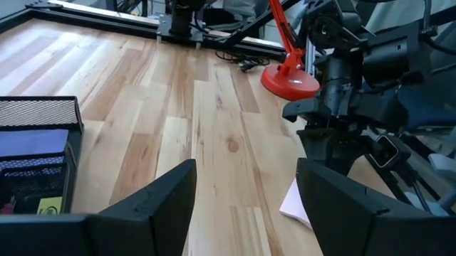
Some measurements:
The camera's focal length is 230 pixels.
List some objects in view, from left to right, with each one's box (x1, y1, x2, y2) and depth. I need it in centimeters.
- black mesh desk organizer: [0, 97, 83, 214], 23.3 cm
- purple paper pad: [0, 129, 68, 157], 27.9 cm
- yellow sticky note: [37, 197, 62, 215], 22.7 cm
- red desk lamp: [261, 0, 320, 101], 54.9 cm

